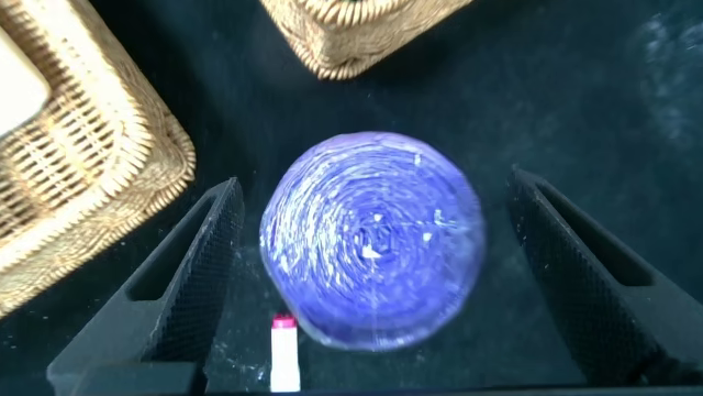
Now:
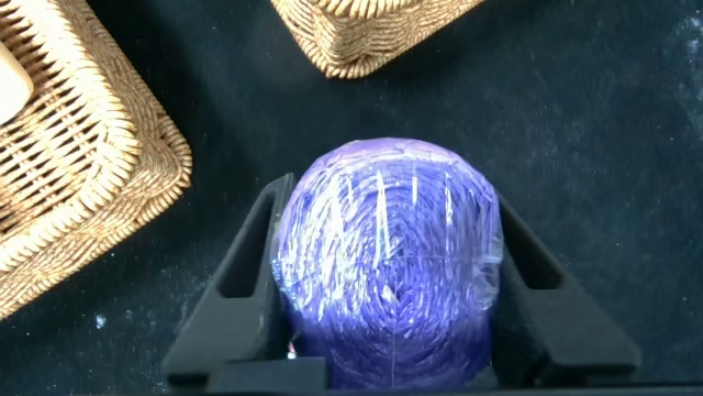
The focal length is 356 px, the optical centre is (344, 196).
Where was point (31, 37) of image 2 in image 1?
[46, 45]
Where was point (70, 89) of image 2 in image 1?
[83, 92]
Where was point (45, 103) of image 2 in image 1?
[60, 105]
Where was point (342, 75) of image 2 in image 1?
[332, 76]
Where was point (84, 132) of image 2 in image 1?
[95, 131]
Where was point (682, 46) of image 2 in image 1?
[643, 47]
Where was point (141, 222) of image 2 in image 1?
[149, 213]
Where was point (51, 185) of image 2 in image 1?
[65, 180]
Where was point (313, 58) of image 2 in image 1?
[306, 61]
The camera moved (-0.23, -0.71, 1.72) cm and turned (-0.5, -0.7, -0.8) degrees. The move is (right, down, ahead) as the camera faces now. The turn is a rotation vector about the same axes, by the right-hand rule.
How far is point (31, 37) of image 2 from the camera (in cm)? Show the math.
In image 1: (46, 45)
Lens distortion: small
Corrected for the turn = (46, 45) rotated by (0.5, 0.7, 0.8) degrees = (54, 39)
Parallax in x = 54 - 31 = 23 px
Pixels from centre = 54 - 344 = -290 px
Depth = (focal length * move right - pixels from centre * move ahead) / parallax = (356 * (-0.23) - (-290) * 1.72) / 23 = (-81.88 - (-498.8)) / 23 = 416.92 / 23 = 18.1 cm
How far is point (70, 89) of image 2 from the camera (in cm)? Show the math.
In image 1: (83, 92)
Lens distortion: small
Corrected for the turn = (83, 92) rotated by (0.5, 0.7, 0.8) degrees = (90, 86)
Parallax in x = 90 - 70 = 20 px
Pixels from centre = 90 - 344 = -254 px
Depth = (focal length * move right - pixels from centre * move ahead) / parallax = (356 * (-0.23) - (-254) * 1.72) / 20 = (-81.88 - (-436.88)) / 20 = 355 / 20 = 17.8 cm
